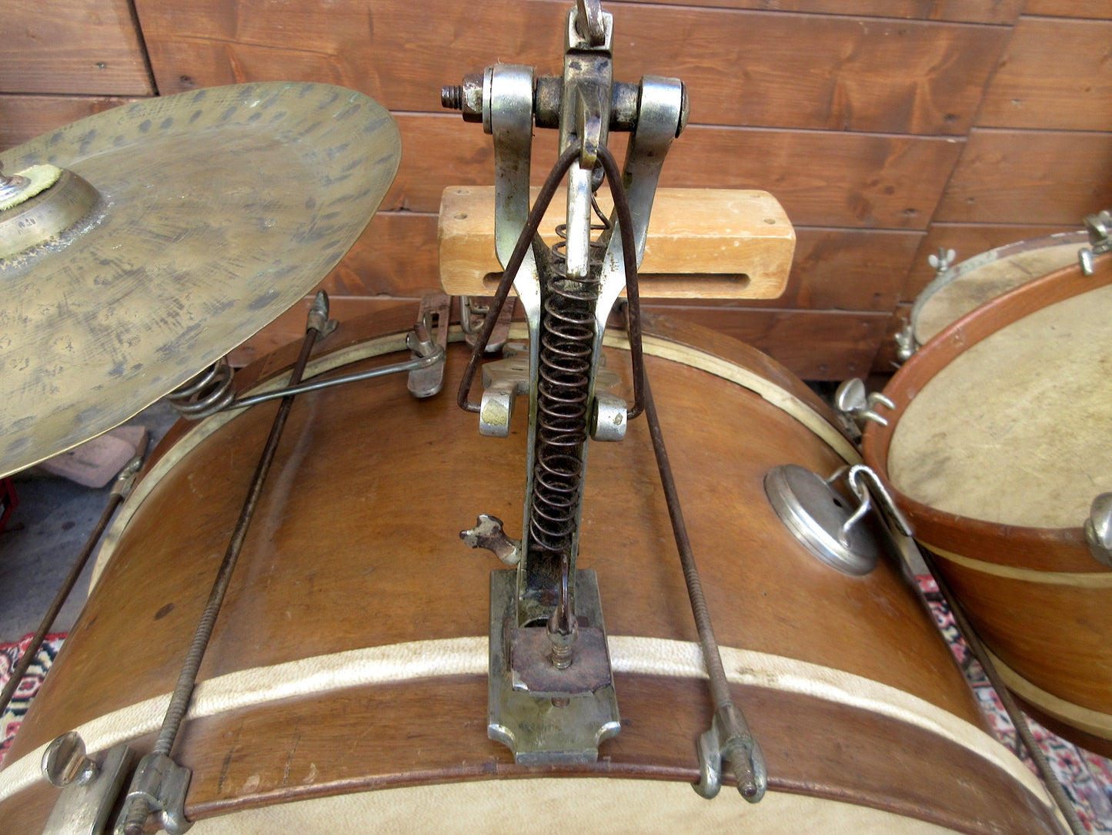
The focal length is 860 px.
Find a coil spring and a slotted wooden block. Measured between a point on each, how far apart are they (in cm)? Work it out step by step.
Coil spring: at (562, 395), depth: about 33.0 cm
Slotted wooden block: at (672, 246), depth: about 50.2 cm
Offset across the image: about 11.3 cm
Depth offset = 50.2 - 33.0 = 17.2 cm
Straight-line distance = sqrt(offset across the image^2 + depth offset^2) = sqrt(11.3^2 + 17.2^2) = 20.6 cm
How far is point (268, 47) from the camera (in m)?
0.73
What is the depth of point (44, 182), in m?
0.40
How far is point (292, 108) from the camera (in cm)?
48.9
